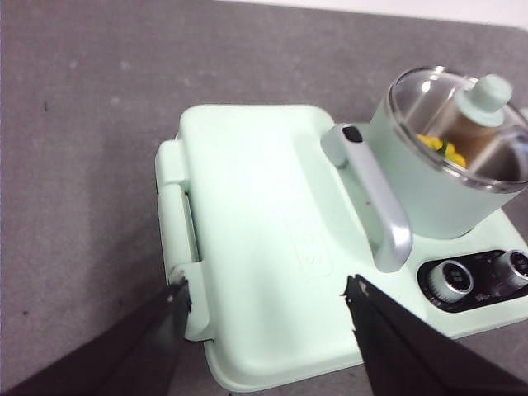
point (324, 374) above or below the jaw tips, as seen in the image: Below.
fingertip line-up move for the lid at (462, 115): Right: 17.4 centimetres / up: 2.1 centimetres.
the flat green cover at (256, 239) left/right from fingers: Left: 1.1 centimetres.
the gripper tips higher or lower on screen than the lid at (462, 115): Lower.
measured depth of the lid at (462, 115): 34.4 centimetres.
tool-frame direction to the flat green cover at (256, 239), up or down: Down.
